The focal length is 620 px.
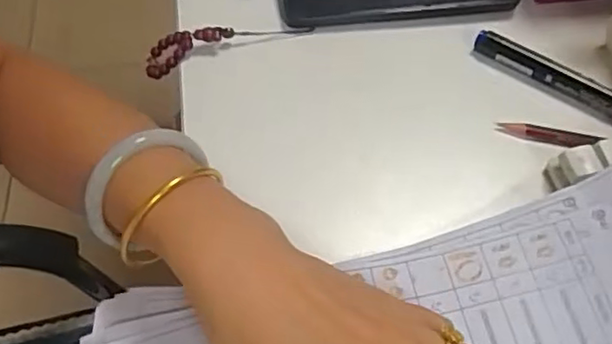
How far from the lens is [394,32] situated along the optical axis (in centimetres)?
43.1

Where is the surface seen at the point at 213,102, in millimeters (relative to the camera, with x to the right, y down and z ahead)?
(-64, -49, 429)

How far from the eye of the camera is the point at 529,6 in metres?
0.440

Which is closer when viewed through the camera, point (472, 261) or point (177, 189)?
point (177, 189)

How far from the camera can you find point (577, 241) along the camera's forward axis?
317 millimetres

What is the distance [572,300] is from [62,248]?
40.7cm

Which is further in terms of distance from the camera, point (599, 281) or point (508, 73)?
point (508, 73)

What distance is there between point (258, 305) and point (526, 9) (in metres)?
0.313

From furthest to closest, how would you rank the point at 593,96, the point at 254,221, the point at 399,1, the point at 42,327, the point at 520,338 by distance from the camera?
the point at 42,327, the point at 399,1, the point at 593,96, the point at 520,338, the point at 254,221

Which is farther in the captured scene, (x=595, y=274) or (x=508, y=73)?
(x=508, y=73)

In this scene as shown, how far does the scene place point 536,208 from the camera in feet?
1.090

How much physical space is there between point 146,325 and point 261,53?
200mm

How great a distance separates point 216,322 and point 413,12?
0.275m

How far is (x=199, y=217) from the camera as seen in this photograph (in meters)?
0.265

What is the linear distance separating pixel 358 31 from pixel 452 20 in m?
0.068

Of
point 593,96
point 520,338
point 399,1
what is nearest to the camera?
point 520,338

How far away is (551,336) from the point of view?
0.299m

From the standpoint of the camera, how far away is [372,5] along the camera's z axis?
42.5 centimetres

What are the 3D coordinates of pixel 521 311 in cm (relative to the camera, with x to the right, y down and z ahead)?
(10.7, 6.9, 30.8)

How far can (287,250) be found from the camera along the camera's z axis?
0.262 metres

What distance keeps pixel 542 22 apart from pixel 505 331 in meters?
0.239

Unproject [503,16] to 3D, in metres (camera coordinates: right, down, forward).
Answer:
(0.139, -0.109, 0.435)

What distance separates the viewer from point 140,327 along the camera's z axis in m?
0.306
